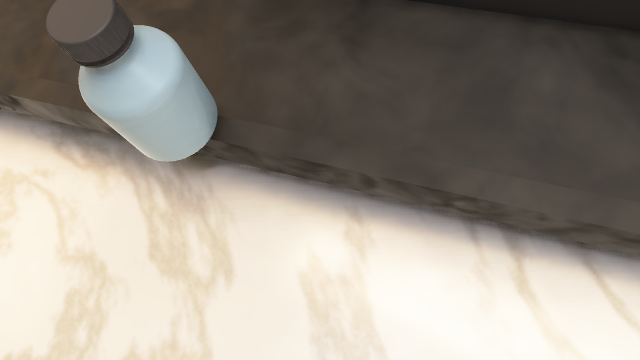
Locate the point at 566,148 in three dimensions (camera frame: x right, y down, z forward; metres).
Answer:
(0.130, -0.017, 0.241)

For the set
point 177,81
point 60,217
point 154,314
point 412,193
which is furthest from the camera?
point 60,217

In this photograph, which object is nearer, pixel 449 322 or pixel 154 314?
pixel 449 322

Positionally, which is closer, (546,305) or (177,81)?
(177,81)

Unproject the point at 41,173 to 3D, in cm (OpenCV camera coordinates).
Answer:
(-20.1, -0.5, 33.0)

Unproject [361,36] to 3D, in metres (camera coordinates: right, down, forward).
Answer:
(0.026, -0.089, 0.283)

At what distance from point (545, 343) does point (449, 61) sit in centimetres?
16.6

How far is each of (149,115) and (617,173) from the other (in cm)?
23.1

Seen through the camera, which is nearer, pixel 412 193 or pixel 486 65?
pixel 412 193

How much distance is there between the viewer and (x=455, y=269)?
26.9 cm

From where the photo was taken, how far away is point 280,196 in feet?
0.984

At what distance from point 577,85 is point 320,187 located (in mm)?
160

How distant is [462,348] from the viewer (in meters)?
0.253

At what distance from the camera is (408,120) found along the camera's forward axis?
25.9 cm

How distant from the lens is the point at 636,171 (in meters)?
0.232

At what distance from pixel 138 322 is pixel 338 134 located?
16.9 centimetres

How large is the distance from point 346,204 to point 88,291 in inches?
6.87

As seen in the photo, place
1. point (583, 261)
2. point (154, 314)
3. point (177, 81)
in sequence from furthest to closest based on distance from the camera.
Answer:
point (154, 314) > point (583, 261) > point (177, 81)

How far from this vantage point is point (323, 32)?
28.8cm

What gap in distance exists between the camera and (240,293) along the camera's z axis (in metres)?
0.281

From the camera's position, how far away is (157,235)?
0.989ft

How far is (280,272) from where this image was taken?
0.282m

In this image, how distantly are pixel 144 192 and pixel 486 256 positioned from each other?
0.226 meters
